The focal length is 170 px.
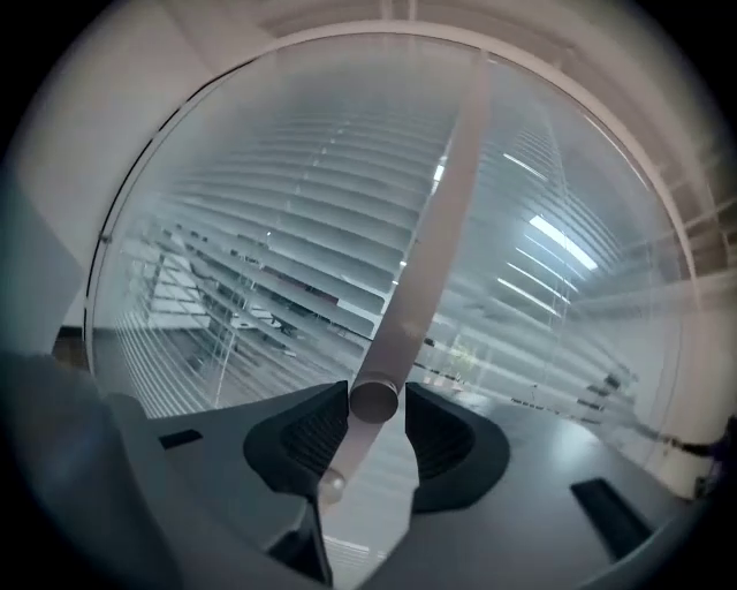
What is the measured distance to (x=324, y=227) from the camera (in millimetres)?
158

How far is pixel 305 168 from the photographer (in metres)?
0.17

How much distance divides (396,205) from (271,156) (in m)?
0.19

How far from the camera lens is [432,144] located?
6.05 inches

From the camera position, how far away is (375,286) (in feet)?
0.49

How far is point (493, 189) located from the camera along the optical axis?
5.57 inches

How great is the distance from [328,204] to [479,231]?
14.9 cm

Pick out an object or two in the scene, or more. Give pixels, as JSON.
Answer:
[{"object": "pale round tilt wand", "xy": [432, 220]}]

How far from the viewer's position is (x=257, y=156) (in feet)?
0.59

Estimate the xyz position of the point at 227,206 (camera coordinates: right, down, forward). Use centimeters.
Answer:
(-19.0, -11.8, 17.8)

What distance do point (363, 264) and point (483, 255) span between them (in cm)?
11.1

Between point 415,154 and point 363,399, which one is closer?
point 363,399

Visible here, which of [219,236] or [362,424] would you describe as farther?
[219,236]

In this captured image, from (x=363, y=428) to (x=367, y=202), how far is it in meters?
0.19

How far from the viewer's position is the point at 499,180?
141 millimetres

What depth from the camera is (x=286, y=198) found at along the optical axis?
16.7 centimetres

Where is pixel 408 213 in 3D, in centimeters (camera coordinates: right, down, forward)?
(3.5, -7.5, 15.0)
